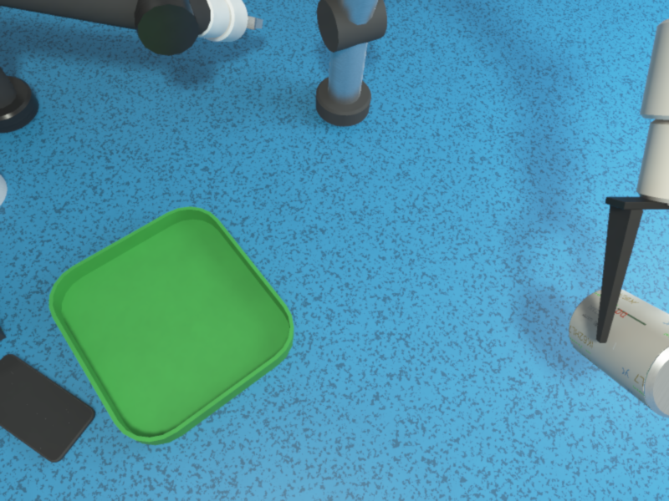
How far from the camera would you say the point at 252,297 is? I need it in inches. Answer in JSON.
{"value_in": 28.0}
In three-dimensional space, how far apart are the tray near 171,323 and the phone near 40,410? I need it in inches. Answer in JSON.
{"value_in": 7.1}
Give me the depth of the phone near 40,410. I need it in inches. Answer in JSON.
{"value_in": 24.5}
